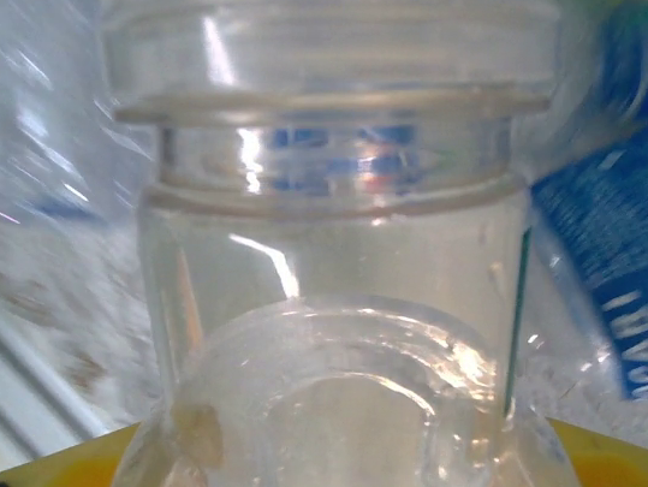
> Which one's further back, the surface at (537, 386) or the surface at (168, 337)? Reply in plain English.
Of the surface at (537, 386) and the surface at (168, 337), the more distant from the viewpoint is the surface at (168, 337).
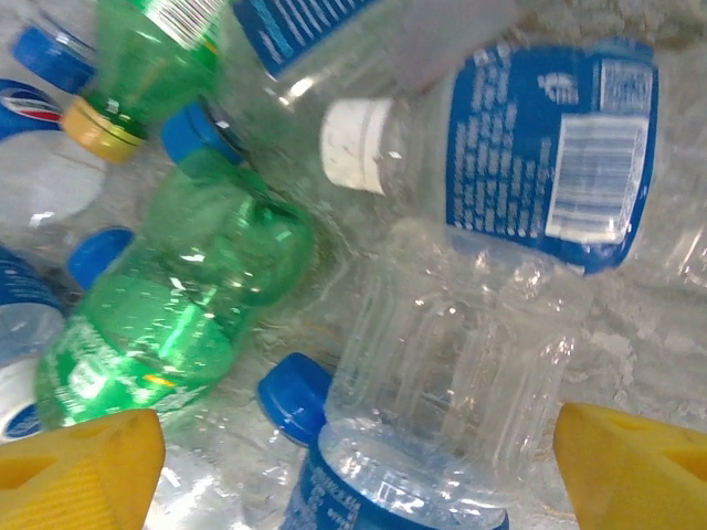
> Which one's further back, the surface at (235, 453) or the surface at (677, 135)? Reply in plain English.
Of the surface at (235, 453) and the surface at (677, 135), the more distant from the viewpoint is the surface at (235, 453).
